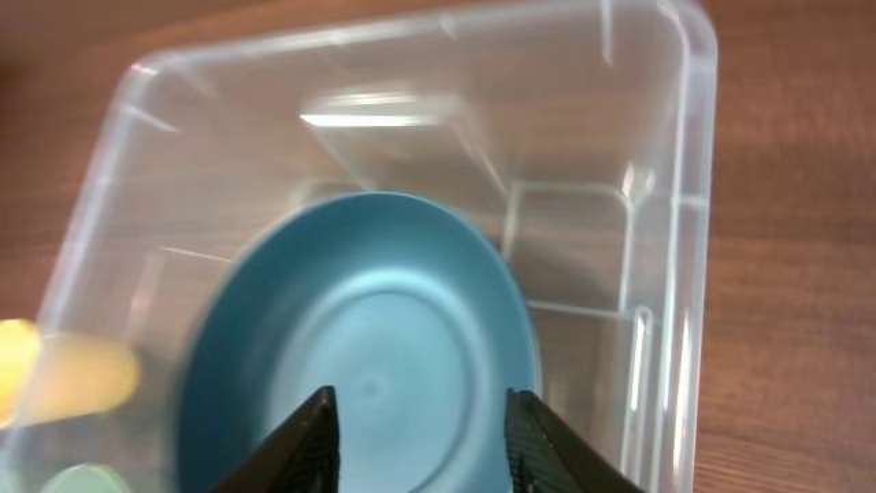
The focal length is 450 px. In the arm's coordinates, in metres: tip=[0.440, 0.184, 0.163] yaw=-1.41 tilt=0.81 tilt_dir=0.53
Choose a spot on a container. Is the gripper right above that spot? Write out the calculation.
Container: pixel (320, 122)
Spot straight below the gripper: (542, 396)
Error right in the image ≈ -0.094 m
Error up in the image ≈ 0.139 m
Image right, in the arm's axes = (cos(yaw), sin(yaw)) = (cos(-1.41), sin(-1.41)) = (0.160, -0.987)
Image up, in the arm's axes = (-sin(yaw), cos(yaw)) = (0.987, 0.160)
Move = error right × image right + error up × image up = -0.094 × (0.160, -0.987) + 0.139 × (0.987, 0.160) = (0.122, 0.115) m
New position = tip + move = (0.440, 0.184) + (0.122, 0.115) = (0.562, 0.299) m
Distance to move = √(0.122² + 0.115²) = 0.168 m
Lined up (within 0.02 m)? 0.168 ≥ 0.02, so no
